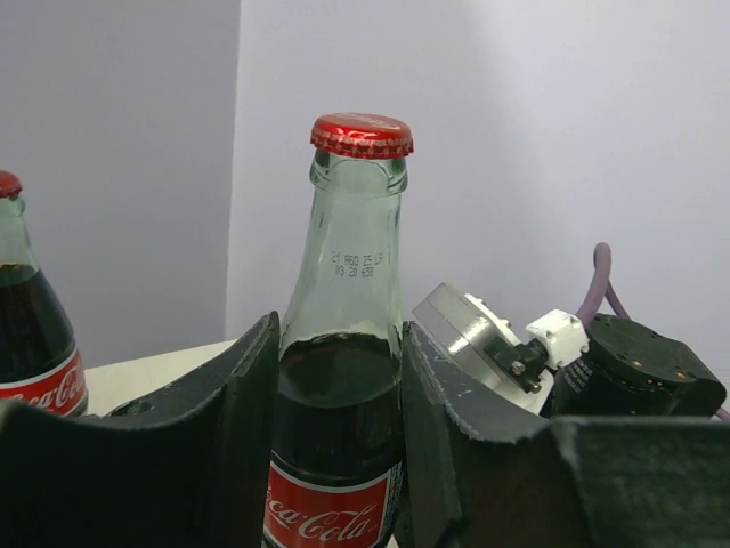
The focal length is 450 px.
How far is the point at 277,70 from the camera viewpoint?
65.1 cm

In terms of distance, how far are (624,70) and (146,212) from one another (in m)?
0.618

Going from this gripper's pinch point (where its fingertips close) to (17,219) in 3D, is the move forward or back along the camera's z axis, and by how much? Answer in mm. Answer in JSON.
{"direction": "forward", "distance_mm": 67}

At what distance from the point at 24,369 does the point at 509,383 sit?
0.243 m

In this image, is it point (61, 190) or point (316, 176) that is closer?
point (316, 176)

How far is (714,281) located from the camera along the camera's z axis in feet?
1.648

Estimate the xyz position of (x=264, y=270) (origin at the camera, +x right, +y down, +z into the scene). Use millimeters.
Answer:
(-176, -12, 792)

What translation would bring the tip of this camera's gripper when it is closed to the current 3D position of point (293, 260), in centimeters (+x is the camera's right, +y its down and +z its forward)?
(-11.2, -4.5, 60.7)

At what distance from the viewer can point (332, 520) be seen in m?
0.137

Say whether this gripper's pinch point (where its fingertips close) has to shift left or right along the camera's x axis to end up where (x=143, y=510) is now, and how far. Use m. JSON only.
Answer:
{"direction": "left", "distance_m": 0.020}

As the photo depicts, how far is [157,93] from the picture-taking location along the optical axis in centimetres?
58.3

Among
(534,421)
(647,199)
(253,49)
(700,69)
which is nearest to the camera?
(534,421)

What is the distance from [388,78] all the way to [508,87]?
15.5 cm

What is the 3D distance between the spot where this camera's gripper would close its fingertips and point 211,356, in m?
0.384

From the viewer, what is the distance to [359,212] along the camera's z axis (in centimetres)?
11.5

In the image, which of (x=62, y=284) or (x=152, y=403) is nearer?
(x=152, y=403)

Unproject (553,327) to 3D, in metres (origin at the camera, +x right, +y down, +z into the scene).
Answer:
(0.079, 0.021, 0.184)

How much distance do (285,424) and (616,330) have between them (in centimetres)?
19.5

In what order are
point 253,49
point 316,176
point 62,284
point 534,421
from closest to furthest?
point 534,421
point 316,176
point 62,284
point 253,49

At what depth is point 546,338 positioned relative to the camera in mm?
184

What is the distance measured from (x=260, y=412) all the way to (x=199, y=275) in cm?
71.7

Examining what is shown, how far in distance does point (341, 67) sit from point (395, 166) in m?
0.564

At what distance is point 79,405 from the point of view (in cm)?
26.5

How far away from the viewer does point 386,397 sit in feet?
0.443

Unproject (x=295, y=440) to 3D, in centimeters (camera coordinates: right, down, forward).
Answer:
(-1.9, 4.7, 12.8)

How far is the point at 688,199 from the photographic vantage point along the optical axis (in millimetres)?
485

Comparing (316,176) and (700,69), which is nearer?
(316,176)
